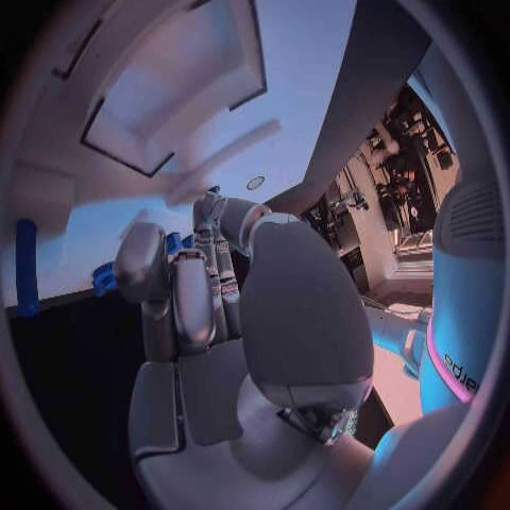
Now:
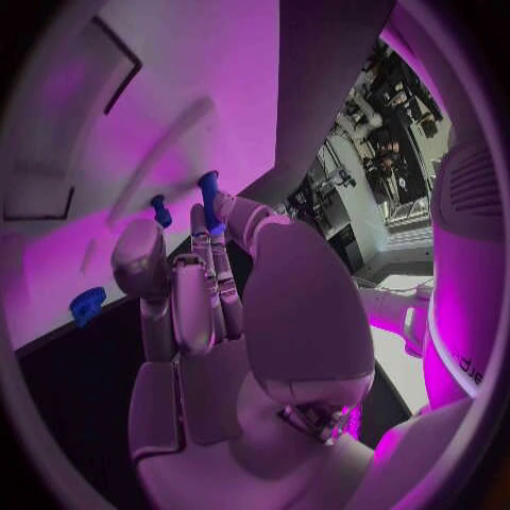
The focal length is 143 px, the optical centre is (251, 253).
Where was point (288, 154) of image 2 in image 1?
[315, 173]
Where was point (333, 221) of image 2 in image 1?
[343, 241]
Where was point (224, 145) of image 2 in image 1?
[274, 158]
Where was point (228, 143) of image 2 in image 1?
[277, 158]
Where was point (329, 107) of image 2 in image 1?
[355, 139]
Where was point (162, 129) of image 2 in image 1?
[241, 135]
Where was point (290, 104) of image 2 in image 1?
[327, 135]
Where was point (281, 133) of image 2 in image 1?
[314, 155]
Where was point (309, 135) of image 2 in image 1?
[335, 159]
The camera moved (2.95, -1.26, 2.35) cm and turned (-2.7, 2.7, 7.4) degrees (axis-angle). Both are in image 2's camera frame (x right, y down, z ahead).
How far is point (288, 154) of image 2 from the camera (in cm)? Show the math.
In image 1: (315, 173)
Lens distortion: too large to triangulate
Depth by eye ≈ 21.4 cm
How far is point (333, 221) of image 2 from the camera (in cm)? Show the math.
In image 1: (343, 241)
Lens distortion: too large to triangulate
Depth by eye ≈ 132.0 cm
